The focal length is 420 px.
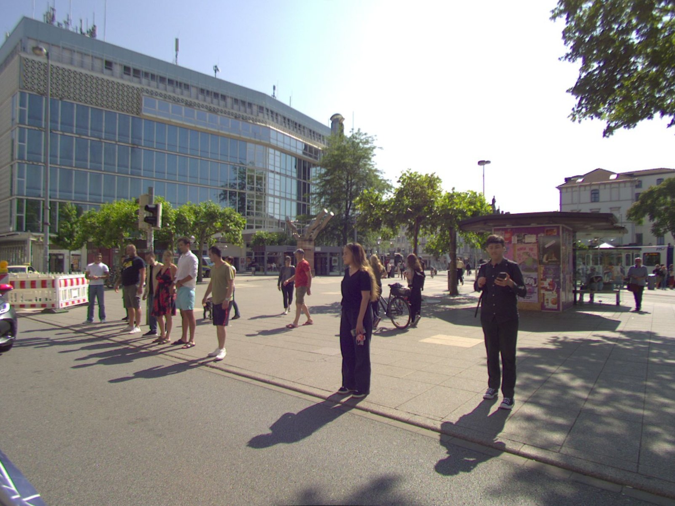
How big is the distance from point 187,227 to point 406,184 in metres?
18.1

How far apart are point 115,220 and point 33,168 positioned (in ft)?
117

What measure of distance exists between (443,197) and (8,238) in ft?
161

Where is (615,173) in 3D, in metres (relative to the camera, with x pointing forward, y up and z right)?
(77.77, 14.15, 50.76)

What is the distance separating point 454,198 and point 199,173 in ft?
187

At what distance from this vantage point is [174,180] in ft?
204

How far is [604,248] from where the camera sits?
29774 millimetres

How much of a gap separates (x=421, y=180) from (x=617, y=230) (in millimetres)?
7044

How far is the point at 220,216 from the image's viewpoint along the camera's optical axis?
30583 millimetres

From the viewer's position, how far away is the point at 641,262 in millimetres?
13578

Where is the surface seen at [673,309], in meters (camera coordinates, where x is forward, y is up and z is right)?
(13.60, -1.75, 10.70)

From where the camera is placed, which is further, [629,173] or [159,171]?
[629,173]

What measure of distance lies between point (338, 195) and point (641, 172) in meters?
60.8

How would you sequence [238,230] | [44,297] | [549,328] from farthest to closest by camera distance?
[238,230]
[44,297]
[549,328]

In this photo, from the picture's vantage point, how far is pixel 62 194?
52.3 metres

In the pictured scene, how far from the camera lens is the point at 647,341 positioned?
7.89m

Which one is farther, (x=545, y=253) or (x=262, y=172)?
(x=262, y=172)

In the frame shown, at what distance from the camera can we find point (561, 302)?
12.2m

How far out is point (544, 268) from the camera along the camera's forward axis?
12.5 m

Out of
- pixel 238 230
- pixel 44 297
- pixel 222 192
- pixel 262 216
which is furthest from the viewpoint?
pixel 262 216

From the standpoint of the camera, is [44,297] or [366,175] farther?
[366,175]

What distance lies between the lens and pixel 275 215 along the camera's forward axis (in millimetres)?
75755

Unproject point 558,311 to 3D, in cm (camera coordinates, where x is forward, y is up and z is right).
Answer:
(1222, -165, 635)
